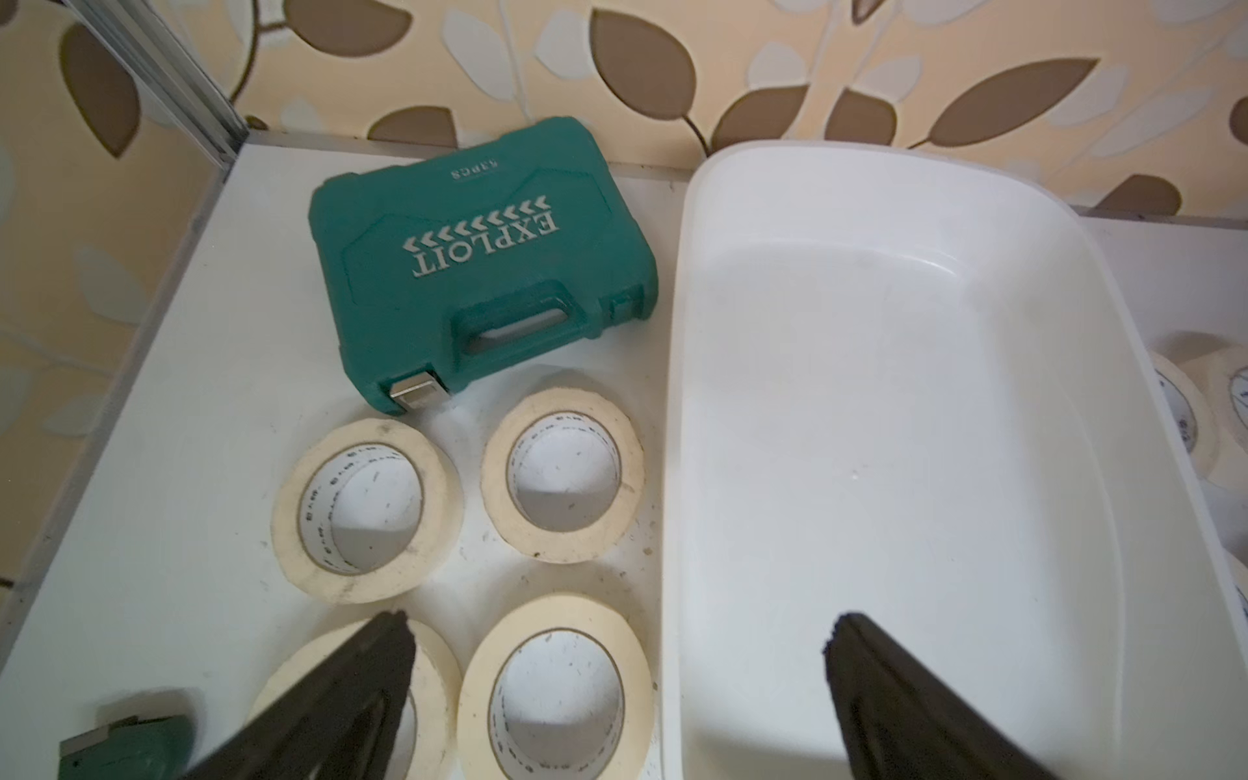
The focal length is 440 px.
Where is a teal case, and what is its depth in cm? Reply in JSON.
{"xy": [472, 271], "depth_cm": 33.5}
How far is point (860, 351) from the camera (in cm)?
38.5
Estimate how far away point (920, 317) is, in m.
0.399
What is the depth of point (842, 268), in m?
0.414
